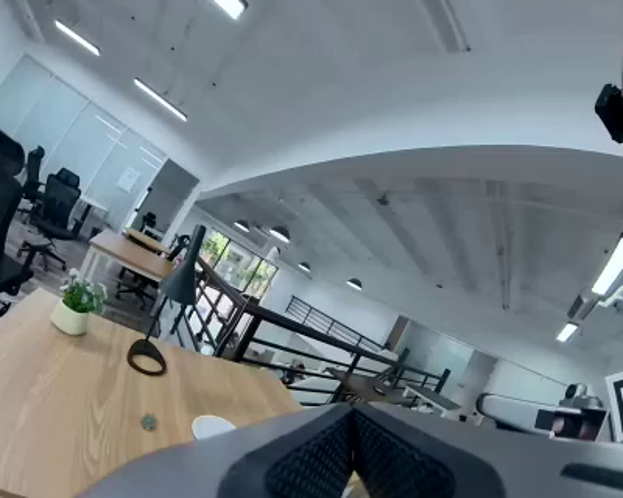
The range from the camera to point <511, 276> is 3.34 m.
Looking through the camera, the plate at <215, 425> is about 0.58 m away.
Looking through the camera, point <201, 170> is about 5.27 m away.
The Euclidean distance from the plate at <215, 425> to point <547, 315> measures 5.94 m.
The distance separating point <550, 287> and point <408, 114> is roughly 3.97 m.
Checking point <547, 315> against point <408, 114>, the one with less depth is point <408, 114>.
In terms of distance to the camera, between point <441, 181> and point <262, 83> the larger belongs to point <262, 83>.
